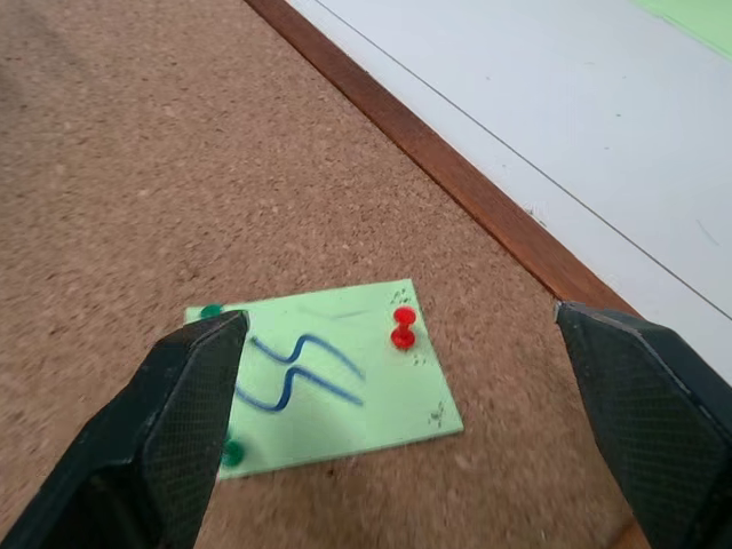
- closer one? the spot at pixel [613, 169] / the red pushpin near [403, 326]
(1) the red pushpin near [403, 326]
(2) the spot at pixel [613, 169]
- (1) the red pushpin near [403, 326]
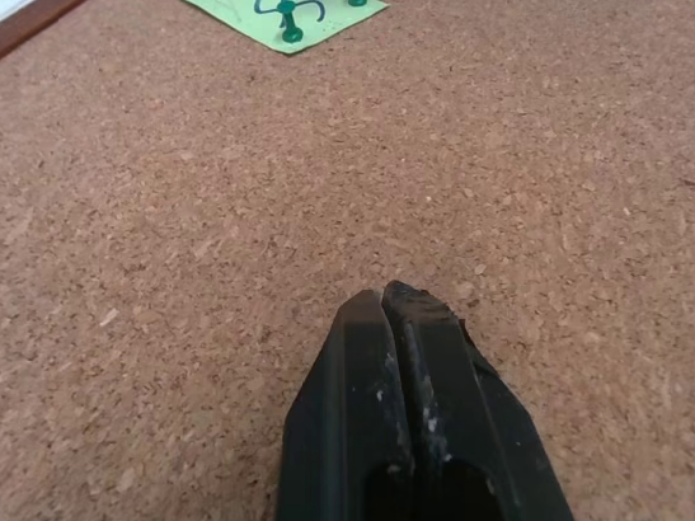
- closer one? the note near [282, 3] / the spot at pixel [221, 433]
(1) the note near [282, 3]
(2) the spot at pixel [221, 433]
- (2) the spot at pixel [221, 433]
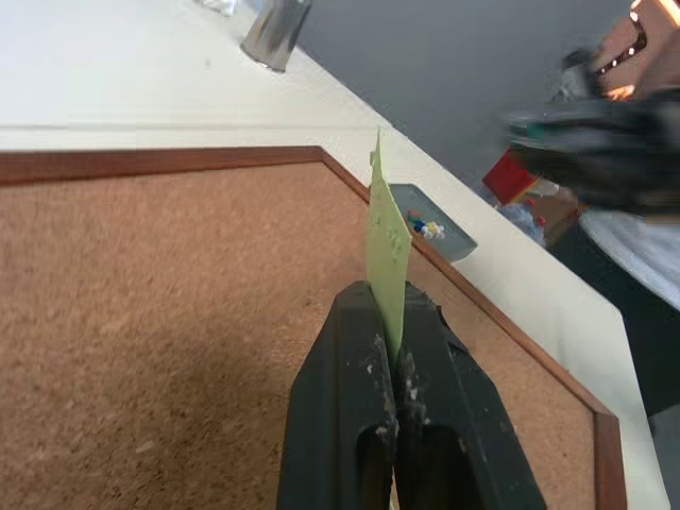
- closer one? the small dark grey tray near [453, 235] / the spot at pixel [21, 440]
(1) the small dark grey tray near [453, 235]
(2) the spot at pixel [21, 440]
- (2) the spot at pixel [21, 440]
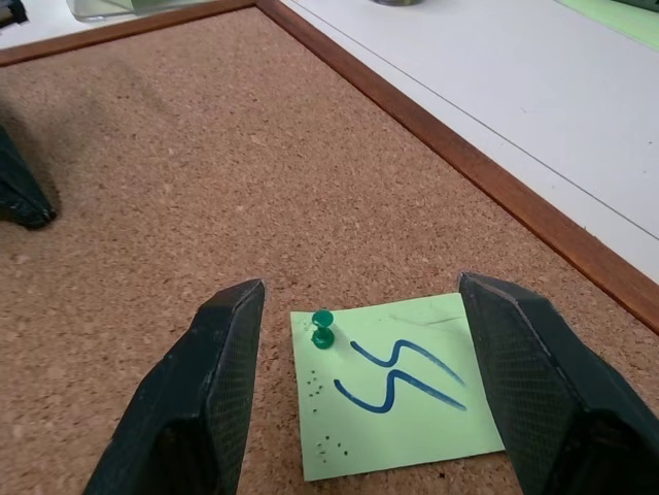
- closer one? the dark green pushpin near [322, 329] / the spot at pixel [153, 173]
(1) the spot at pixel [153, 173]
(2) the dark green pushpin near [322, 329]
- (2) the dark green pushpin near [322, 329]
